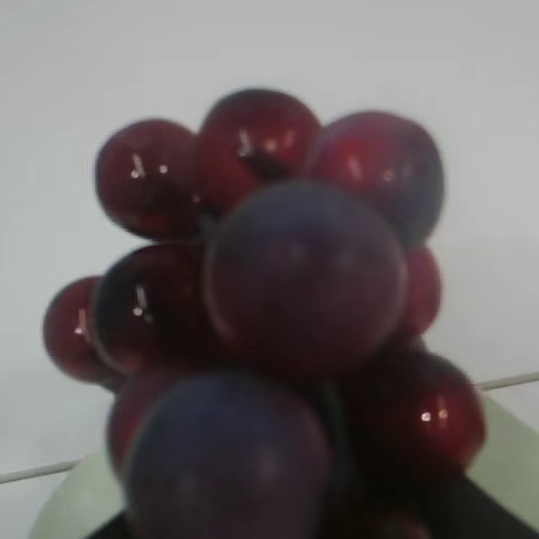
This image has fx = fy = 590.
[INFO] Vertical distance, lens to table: 25.5 centimeters
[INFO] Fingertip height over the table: 14.2 centimeters
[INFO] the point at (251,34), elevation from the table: 0.0 centimeters
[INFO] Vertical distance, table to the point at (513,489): 4.1 centimeters
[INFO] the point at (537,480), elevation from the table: 4.0 centimeters
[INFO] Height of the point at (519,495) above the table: 4.1 centimeters
